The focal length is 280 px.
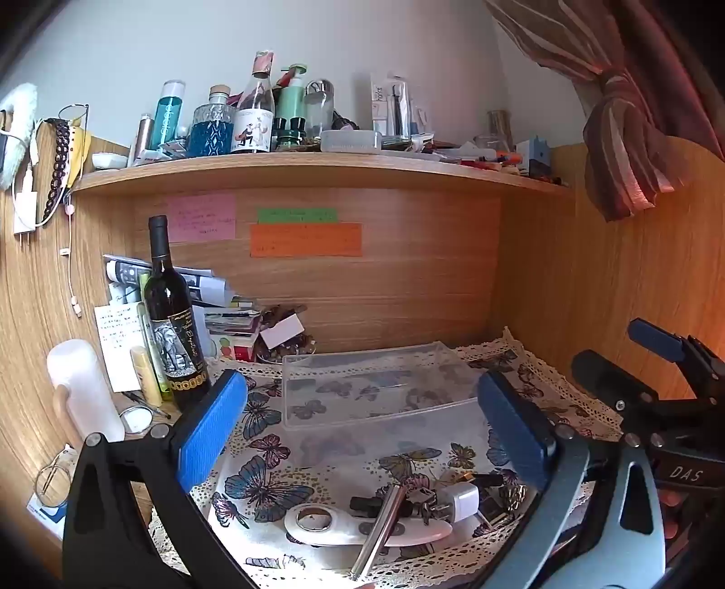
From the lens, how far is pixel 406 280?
1.821ft

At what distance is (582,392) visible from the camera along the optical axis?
1.093 ft

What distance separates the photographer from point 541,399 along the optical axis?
0.378 m

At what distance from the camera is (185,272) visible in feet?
1.132

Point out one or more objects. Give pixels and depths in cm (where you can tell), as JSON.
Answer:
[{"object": "wine bottle", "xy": [175, 325], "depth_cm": 30.1}, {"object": "shelf", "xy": [316, 174]}, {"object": "plastic bin", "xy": [375, 385], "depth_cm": 44.9}, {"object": "tied curtain", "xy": [625, 150]}, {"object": "butterfly cloth", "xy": [268, 490], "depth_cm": 23.1}]

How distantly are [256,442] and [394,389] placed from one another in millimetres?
234

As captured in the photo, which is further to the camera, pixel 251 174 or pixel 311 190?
pixel 311 190

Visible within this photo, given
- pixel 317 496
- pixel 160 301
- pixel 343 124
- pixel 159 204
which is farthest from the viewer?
pixel 159 204

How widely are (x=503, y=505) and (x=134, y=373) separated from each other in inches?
21.47

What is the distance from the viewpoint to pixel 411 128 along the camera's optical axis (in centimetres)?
44.3

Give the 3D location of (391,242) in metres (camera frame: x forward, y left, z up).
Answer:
(0.528, -0.056, 0.097)

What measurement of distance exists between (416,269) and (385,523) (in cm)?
45.6

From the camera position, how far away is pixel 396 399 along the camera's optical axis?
412 millimetres

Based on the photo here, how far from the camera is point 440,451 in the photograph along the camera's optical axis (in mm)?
298

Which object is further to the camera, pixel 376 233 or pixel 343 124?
pixel 376 233

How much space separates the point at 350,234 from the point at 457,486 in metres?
0.435

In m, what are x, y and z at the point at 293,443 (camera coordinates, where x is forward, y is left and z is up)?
(0.305, 0.086, -0.189)

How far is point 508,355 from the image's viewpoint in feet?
1.680
